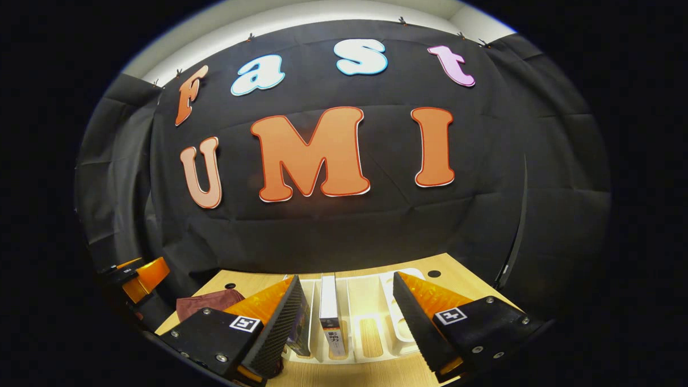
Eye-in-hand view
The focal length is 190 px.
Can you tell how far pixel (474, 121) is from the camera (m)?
0.535 m from the camera.
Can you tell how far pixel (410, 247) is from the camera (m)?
0.691 m from the camera.
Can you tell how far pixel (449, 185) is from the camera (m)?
0.603 m from the camera.
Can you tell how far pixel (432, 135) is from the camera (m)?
0.541 m from the camera.
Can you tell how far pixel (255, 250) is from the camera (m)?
0.648 m from the camera.
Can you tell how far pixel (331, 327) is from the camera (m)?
0.244 m from the camera.
